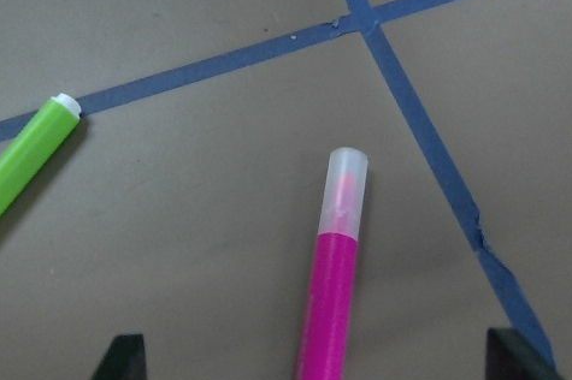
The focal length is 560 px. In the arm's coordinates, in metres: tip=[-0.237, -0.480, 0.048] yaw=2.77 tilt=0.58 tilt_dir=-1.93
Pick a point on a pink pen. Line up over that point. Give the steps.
Pink pen: at (325, 327)
Going straight down, the gripper lands at: (307, 360)
Error right in the image ≈ 0.006 m
Error up in the image ≈ 0.011 m
Image right, in the arm's axes = (cos(yaw), sin(yaw)) = (cos(2.77), sin(2.77)) = (-0.932, 0.363)
Image up, in the arm's axes = (-sin(yaw), cos(yaw)) = (-0.363, -0.932)
Move = error right × image right + error up × image up = 0.006 × (-0.932, 0.363) + 0.011 × (-0.363, -0.932) = (-0.010, -0.008) m
Target = tip + move = (-0.237, -0.480) + (-0.010, -0.008) = (-0.247, -0.488) m
Distance to move = √((-0.010)² + (-0.008)²) = 0.013 m
Lined up already (within 0.02 m)? 0.013 < 0.02, so yes
